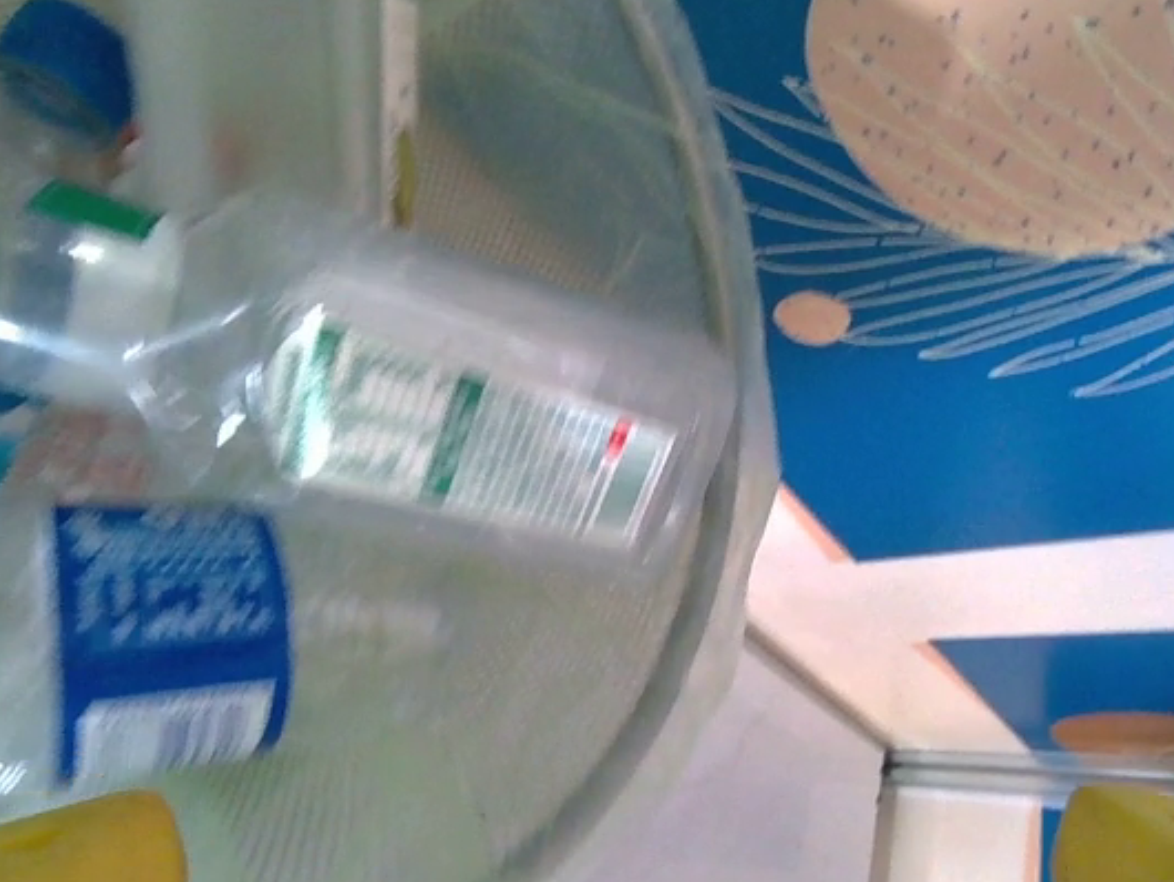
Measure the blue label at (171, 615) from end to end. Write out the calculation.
True span ≈ 5.1 cm
Edges: (166, 507), (178, 766)
Span in the image = √((178 - 166)² + (766 - 507)²) = 259 px
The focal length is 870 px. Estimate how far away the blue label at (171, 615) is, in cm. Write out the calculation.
Distance from the camera = focal length × true span / span in the image = 870 × 5.1 / 259 = 17.1 cm
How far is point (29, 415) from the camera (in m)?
0.19
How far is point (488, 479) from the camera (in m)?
0.17
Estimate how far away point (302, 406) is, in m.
0.16
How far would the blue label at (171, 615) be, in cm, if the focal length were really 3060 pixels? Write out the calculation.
Distance from the camera = focal length × true span / span in the image = 3060 × 5.1 / 259 = 60.3 cm
